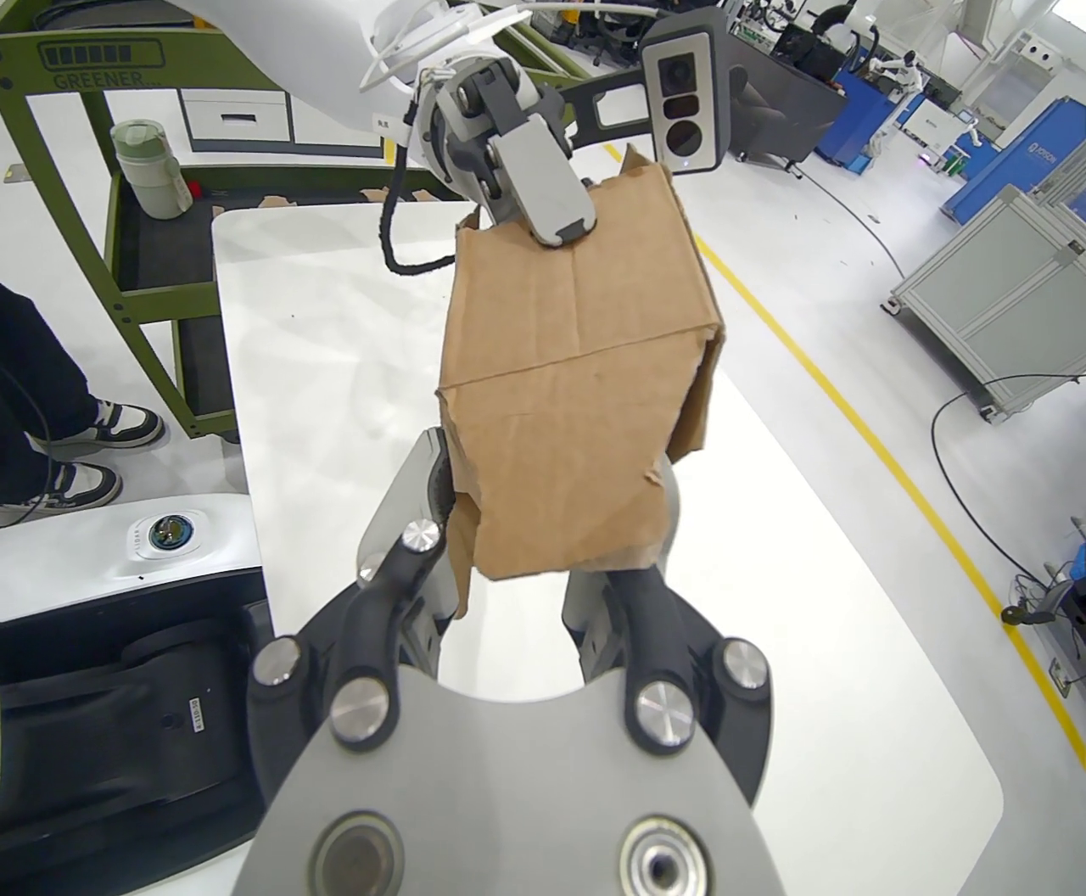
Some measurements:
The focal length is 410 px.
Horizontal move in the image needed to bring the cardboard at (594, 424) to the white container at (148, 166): left.
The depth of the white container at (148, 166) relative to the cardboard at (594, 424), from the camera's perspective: farther.
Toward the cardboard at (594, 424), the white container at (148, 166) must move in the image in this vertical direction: down.
